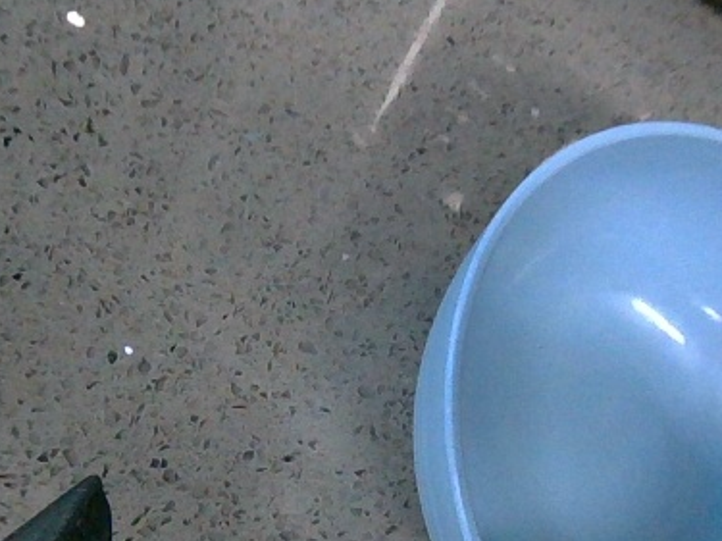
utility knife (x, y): Not in view
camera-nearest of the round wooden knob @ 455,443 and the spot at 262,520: Not in frame
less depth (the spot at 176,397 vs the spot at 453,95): spot at 176,397
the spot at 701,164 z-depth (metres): 0.174
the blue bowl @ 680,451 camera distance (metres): 0.210
